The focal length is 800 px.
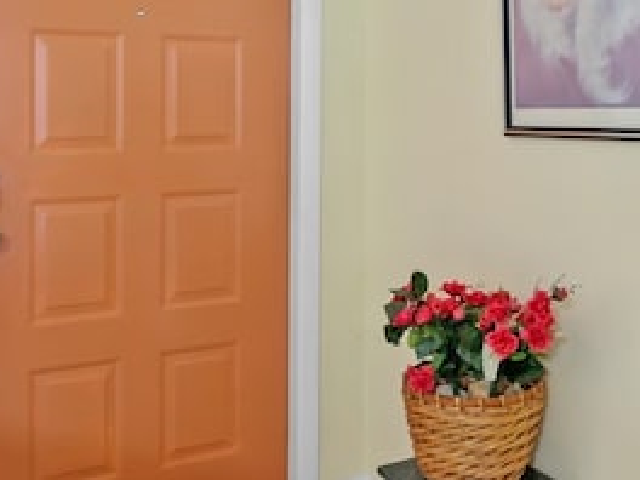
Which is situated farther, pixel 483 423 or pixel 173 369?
pixel 173 369

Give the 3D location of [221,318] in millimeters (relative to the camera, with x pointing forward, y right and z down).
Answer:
(2344, -279, 218)

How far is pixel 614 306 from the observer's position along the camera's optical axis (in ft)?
5.27

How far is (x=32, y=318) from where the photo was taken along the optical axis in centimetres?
210

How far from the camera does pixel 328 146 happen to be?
2372 millimetres

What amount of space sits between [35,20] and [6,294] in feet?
2.28

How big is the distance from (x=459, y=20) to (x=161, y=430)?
54.4 inches

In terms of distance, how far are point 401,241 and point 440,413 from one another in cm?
76

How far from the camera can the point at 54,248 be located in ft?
6.87

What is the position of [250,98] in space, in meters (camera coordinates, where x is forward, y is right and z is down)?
(2.29, -0.20, -0.41)

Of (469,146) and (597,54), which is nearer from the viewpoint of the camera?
(597,54)

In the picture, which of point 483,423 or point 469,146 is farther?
point 469,146

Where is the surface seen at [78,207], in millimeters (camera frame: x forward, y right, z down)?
(2112, -628, -92)

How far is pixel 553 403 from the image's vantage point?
5.85 ft

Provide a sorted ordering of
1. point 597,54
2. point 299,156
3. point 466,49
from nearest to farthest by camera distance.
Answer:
point 597,54
point 466,49
point 299,156

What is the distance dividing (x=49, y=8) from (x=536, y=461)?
1.61 metres

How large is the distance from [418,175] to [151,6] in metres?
0.86

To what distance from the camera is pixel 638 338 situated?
5.13 ft

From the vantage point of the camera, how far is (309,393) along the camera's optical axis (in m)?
2.42

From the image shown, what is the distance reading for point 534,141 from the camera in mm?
1757

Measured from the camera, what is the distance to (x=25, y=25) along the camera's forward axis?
198 cm

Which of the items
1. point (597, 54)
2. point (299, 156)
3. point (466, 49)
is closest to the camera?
point (597, 54)

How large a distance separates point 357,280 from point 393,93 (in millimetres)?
588
